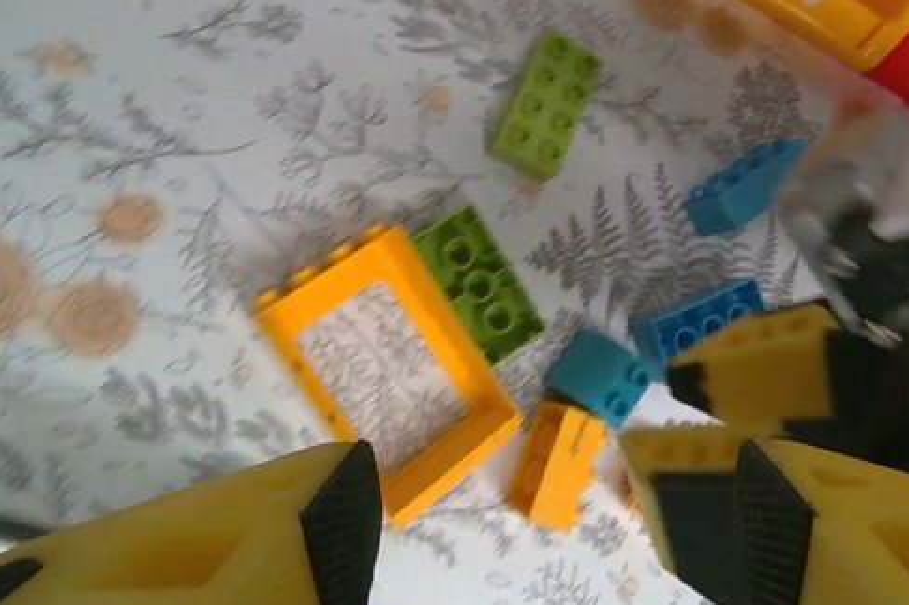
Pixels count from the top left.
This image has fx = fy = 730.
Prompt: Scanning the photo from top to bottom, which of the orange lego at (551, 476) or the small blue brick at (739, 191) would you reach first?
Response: The small blue brick.

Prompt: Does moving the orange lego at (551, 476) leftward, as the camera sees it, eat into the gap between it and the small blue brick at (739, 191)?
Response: No.

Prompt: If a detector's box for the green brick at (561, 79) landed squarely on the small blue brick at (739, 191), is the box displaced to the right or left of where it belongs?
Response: Right.

